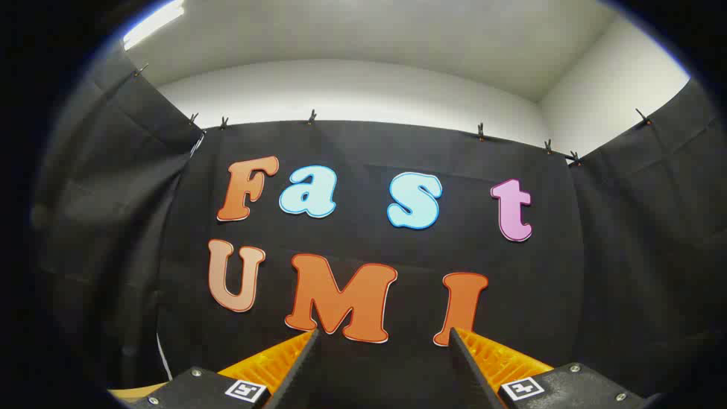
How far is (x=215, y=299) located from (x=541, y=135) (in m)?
2.835

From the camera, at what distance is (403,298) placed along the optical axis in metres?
0.720

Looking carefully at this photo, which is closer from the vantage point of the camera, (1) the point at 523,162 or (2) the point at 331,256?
(2) the point at 331,256

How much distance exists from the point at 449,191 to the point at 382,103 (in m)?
1.416

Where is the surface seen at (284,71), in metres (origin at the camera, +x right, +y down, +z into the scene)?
(-0.846, -1.593, 2.092)

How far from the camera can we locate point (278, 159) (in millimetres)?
1079

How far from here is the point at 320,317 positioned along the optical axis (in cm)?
72.7

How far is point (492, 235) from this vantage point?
2.543ft

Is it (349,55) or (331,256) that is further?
(349,55)

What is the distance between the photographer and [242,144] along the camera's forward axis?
1.188m

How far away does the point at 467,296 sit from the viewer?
2.255 ft

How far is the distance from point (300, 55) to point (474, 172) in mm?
2474

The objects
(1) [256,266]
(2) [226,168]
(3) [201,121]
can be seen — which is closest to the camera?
(1) [256,266]

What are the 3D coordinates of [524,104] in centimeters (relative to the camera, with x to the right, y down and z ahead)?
(166.6, -130.5, 200.8)

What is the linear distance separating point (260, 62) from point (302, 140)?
2.111 m

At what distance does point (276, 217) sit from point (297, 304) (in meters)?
0.389

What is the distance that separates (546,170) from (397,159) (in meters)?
0.722

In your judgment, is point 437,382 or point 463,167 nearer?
point 437,382

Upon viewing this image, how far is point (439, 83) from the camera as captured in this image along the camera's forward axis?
2.078 meters

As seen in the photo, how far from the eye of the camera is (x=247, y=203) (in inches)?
39.06

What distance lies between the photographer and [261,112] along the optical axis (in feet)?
6.094

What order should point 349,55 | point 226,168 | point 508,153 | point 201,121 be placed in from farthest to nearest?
point 349,55 → point 201,121 → point 226,168 → point 508,153

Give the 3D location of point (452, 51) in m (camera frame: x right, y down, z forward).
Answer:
(0.815, -1.805, 1.879)
